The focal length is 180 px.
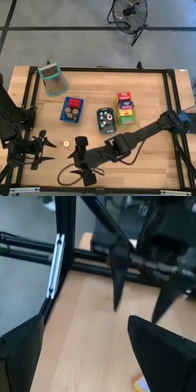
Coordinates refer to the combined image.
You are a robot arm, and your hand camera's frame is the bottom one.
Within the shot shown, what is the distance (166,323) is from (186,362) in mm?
373

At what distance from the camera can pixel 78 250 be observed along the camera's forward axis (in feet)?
1.676

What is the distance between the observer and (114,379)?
12.94 inches

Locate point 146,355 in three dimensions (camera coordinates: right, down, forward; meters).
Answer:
(0.023, 0.030, 0.090)

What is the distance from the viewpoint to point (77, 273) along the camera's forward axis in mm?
485

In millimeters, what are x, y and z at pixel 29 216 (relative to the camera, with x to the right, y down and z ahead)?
(-901, -1013, 2206)

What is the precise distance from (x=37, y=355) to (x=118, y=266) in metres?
0.179

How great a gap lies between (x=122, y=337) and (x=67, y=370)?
13.2cm

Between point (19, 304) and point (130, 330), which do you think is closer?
point (130, 330)

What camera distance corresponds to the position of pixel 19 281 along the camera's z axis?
1437mm

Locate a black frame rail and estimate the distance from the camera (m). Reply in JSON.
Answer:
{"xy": [68, 244], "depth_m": 0.427}

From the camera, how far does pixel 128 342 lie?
0.378 meters

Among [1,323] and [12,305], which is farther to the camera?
[12,305]

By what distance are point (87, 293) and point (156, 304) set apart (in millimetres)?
211

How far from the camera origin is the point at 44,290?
55.25 inches

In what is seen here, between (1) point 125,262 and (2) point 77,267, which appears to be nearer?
(1) point 125,262

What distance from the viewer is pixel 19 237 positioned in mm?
530

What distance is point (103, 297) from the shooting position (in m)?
0.442
